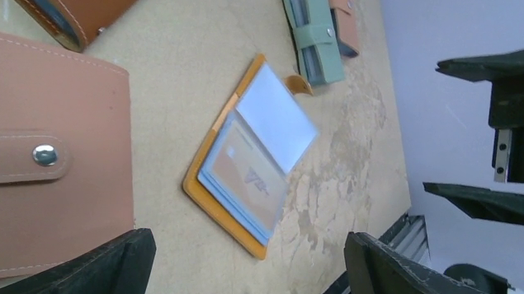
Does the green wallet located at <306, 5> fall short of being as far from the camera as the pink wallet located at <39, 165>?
no

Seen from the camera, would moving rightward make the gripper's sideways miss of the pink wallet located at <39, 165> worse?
yes

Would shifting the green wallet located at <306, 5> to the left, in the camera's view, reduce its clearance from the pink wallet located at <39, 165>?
yes

